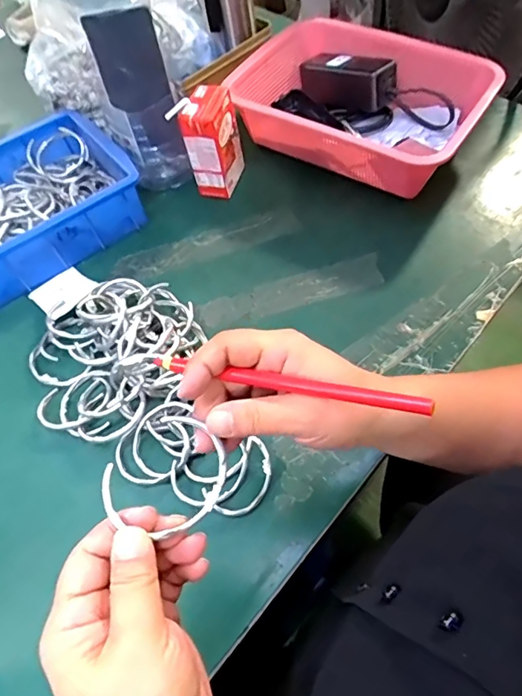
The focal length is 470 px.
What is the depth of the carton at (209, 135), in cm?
56.8
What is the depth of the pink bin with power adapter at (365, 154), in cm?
60.9
